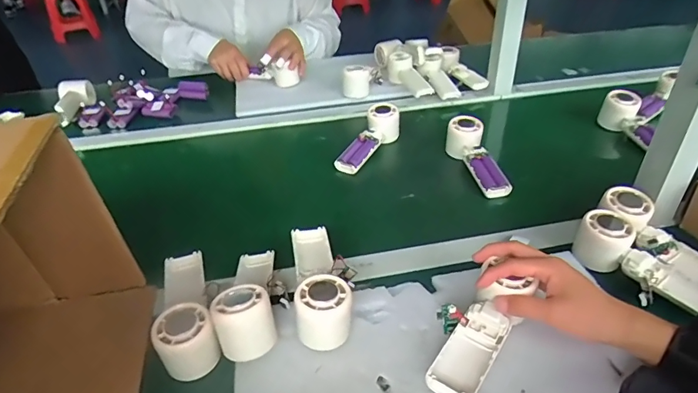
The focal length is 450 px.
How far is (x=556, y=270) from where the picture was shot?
0.422 metres

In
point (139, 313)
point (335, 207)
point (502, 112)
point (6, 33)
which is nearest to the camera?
point (139, 313)

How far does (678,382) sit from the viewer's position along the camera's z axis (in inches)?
14.54

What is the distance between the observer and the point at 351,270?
1.644ft

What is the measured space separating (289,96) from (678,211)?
0.762 m

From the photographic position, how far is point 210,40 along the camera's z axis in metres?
1.021

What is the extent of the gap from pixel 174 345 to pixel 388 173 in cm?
43.0

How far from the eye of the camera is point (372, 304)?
0.496 m

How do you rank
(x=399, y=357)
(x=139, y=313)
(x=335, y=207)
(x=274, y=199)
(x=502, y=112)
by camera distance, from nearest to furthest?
(x=399, y=357), (x=139, y=313), (x=335, y=207), (x=274, y=199), (x=502, y=112)

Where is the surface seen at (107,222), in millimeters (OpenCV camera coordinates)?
(-242, 26, 451)

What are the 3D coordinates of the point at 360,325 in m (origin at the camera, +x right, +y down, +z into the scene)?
(0.012, 0.136, 0.474)

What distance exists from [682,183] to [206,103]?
87.8 cm

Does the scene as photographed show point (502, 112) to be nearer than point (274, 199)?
No

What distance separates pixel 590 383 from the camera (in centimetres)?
41.4

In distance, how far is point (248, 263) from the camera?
1.848 feet

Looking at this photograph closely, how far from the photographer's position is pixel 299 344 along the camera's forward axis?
453 millimetres

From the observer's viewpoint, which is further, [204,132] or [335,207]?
[204,132]

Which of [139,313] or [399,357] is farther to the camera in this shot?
[139,313]

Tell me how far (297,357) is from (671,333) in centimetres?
33.1

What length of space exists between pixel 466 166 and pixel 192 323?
18.38 inches

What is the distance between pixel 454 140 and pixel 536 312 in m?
0.383

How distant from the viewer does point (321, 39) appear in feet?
3.632

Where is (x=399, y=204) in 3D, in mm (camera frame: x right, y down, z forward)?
(75, 12, 668)
